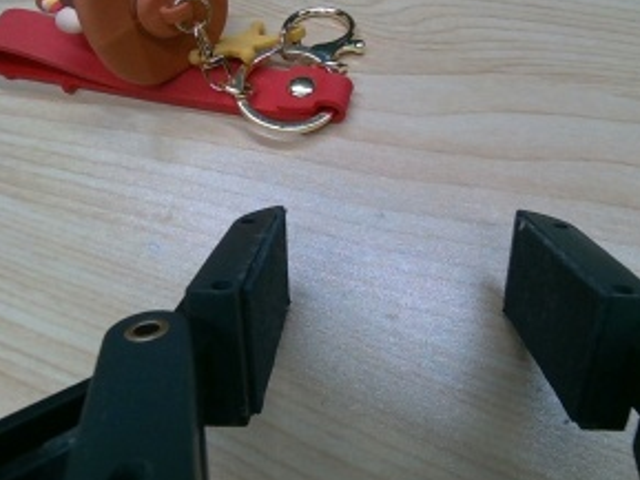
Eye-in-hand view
Is pixel (282, 45) more distant from the camera than 8 cm? Answer yes or no.
Yes
Is the keychain located at (167, 49) more distant from the camera than 5.6 cm? Answer yes or no.
Yes
Is pixel (297, 284) more distant from the camera than 30 cm? Answer yes or no.
No
Is pixel (142, 45) more distant from the camera than 8 cm? Answer yes or no.
Yes
Is pixel (78, 202) more distant from the camera than 31 cm? Answer yes or no.
No
Is pixel (43, 339) more distant from the camera than 20 cm? Answer yes or no.
No
Which is the more faraway one, pixel (448, 447) or pixel (29, 82)?
Pixel (29, 82)
